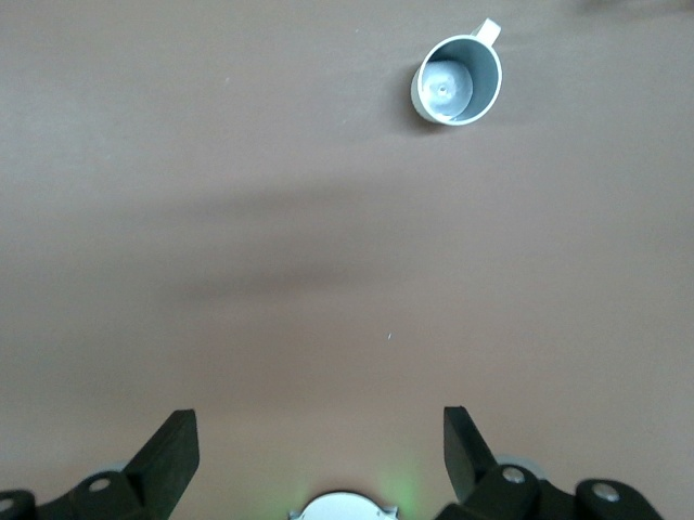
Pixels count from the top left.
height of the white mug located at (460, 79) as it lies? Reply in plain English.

It's 3.3 inches tall.

